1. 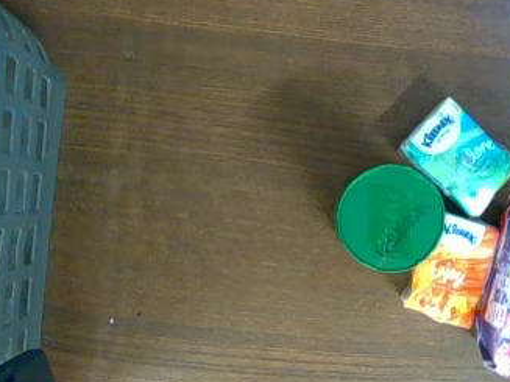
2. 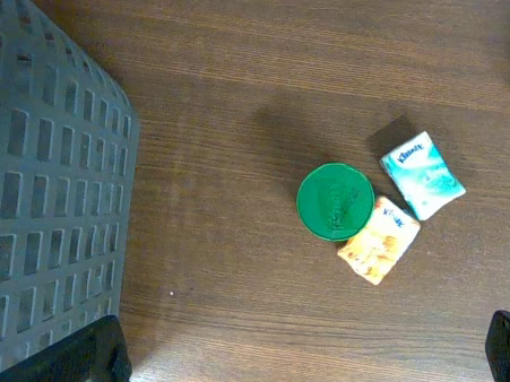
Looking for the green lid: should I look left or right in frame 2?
Right.
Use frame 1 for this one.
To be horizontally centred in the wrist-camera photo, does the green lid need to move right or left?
Left.
